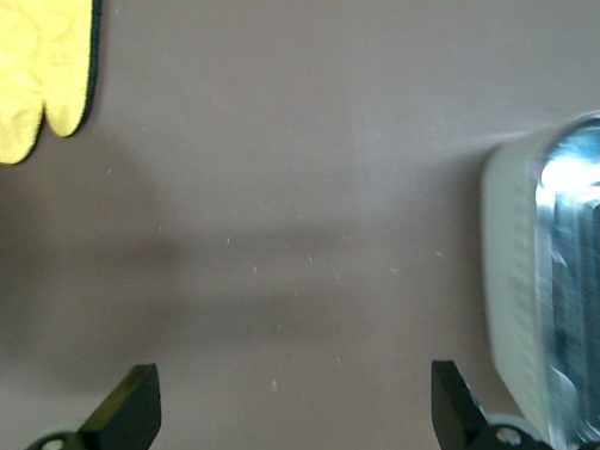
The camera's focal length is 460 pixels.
<question>I want to know how far the point at x=373, y=369 is from the camera. Tell me briefly.</question>
<answer>Its depth is about 19.0 inches.</answer>
<question>I want to know how far the point at x=456, y=150 is from the camera. Tell me briefly.</question>
<answer>Its depth is about 17.7 inches.</answer>
<question>I want to know how far the point at x=56, y=159 is from the camera. Tell me briefly.</question>
<answer>Its depth is about 20.6 inches.</answer>
<question>I want to know how far the point at x=576, y=410 is from the camera. Tell me briefly.</question>
<answer>Its depth is about 11.1 inches.</answer>
<question>I want to know how far the point at x=407, y=236 is from the camera. Tell me briefly.</question>
<answer>Its depth is about 18.3 inches.</answer>
